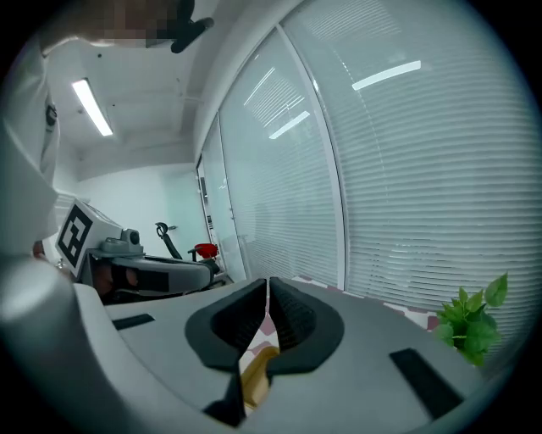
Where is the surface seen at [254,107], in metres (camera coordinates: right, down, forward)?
(-0.108, -0.734, 0.732)

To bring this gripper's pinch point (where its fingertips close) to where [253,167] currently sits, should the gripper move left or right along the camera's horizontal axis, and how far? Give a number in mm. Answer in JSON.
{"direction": "left", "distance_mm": 110}

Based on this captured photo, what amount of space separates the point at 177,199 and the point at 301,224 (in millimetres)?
2854

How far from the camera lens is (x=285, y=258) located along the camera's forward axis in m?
0.78

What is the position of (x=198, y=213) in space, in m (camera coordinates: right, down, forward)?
(-1.642, -0.005, 2.715)

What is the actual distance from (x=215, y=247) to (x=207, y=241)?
35.85 inches

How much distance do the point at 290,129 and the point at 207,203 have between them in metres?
2.74

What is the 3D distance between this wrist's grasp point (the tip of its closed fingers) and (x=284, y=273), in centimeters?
80.0

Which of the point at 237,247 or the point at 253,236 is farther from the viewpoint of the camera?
the point at 237,247

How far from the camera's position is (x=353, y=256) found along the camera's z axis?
0.45 meters

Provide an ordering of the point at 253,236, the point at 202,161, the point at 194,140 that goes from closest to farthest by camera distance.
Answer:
the point at 253,236 < the point at 202,161 < the point at 194,140

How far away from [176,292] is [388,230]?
553mm

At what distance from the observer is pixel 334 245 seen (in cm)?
51.4

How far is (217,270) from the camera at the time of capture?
1.50 meters

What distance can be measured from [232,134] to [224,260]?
1763 millimetres

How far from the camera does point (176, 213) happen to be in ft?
7.94

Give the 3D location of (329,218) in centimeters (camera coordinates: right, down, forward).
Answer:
(25.2, 2.1, 52.0)

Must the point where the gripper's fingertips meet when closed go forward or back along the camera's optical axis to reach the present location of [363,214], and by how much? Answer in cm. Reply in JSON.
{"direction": "forward", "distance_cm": 29.8}

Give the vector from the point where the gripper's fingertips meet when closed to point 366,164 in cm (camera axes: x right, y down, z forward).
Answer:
(33.8, -22.0, 25.8)

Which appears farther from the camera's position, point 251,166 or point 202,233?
point 202,233

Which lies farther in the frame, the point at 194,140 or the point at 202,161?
the point at 194,140

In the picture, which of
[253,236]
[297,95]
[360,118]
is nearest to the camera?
[360,118]

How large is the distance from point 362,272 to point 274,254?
1.829 feet

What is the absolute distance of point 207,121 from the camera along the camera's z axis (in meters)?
1.48

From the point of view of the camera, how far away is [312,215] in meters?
0.58

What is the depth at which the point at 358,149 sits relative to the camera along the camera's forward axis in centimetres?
37.2

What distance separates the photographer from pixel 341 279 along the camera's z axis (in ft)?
1.56
